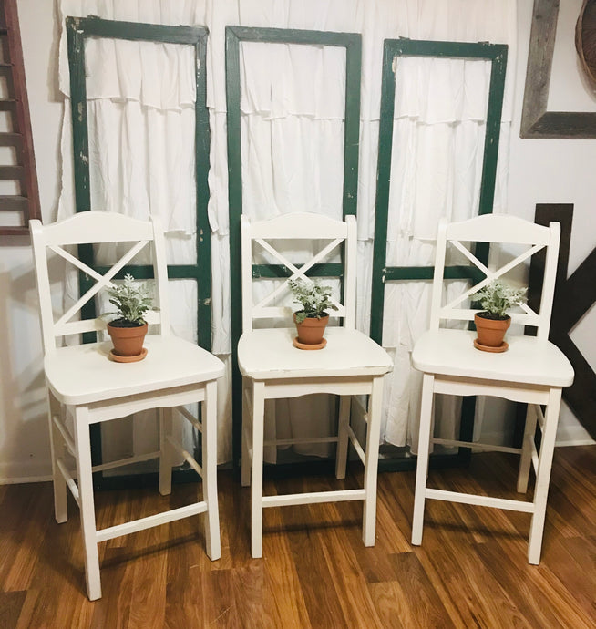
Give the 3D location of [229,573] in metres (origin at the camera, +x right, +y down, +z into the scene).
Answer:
(-0.22, 0.84, 2.05)

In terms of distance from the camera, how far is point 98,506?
241 centimetres

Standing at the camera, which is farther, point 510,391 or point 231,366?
point 231,366

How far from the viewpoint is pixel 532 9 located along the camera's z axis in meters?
2.42

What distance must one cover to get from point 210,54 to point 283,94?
0.94 feet

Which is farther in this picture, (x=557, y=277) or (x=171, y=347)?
(x=557, y=277)

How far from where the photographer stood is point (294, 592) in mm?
1968

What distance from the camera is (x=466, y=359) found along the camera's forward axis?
6.90 feet

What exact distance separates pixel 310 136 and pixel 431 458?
1.42m

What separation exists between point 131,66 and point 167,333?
93cm

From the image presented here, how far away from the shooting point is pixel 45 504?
94.9 inches

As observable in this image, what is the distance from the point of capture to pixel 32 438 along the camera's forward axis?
99.3 inches

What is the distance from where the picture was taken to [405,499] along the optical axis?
2.49 metres

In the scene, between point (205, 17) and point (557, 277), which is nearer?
point (205, 17)

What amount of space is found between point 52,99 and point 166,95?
0.39 m

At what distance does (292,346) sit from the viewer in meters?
2.19

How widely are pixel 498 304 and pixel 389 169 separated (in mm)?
650

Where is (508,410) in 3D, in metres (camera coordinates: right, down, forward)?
(0.96, 0.44, 2.86)

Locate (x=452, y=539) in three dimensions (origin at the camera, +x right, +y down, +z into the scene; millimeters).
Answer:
(550, 800, 2248)

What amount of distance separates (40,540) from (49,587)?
10.4 inches

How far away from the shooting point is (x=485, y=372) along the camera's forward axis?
2.02 metres
